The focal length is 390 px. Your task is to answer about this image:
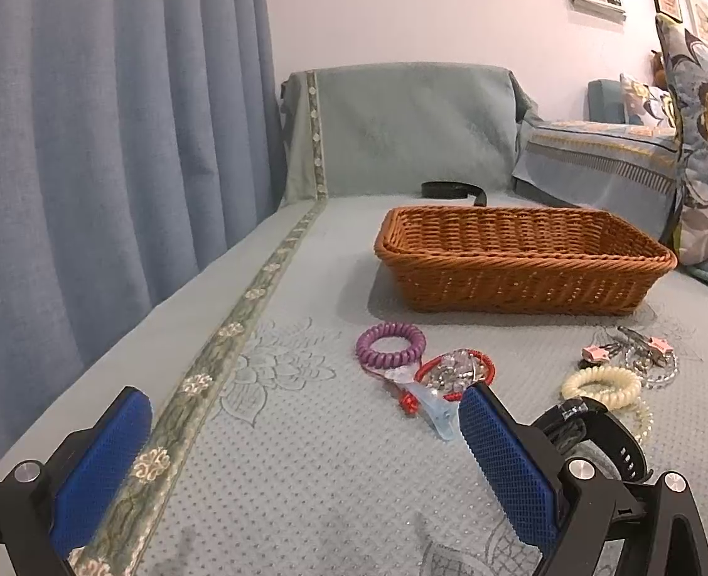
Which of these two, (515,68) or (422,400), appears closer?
(422,400)

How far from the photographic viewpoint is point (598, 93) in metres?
1.15

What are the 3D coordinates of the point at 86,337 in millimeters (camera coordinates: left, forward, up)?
(355, 425, -69)

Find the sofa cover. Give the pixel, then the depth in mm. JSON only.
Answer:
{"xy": [307, 494], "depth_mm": 170}

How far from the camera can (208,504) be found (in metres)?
0.16

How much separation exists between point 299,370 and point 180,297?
0.881 feet

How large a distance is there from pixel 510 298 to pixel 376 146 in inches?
37.80

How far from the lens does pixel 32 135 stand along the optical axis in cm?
28.4

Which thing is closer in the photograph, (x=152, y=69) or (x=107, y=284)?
(x=107, y=284)

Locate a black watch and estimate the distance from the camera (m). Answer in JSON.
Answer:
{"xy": [596, 432], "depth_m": 0.154}

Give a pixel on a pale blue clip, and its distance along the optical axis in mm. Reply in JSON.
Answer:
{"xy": [437, 413], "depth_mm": 213}

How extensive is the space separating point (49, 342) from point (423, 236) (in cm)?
46.1

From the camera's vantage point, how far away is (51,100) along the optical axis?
0.32 meters

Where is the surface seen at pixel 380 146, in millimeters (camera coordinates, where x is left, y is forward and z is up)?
(-91, 1159, 444)

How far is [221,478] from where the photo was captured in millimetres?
180

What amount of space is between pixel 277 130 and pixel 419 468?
49.88 inches

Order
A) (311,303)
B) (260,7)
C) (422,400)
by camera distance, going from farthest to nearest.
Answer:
(260,7)
(311,303)
(422,400)

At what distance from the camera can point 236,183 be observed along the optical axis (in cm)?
85.9

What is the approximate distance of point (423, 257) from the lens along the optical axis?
29.5cm

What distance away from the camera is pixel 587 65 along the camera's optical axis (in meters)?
1.17
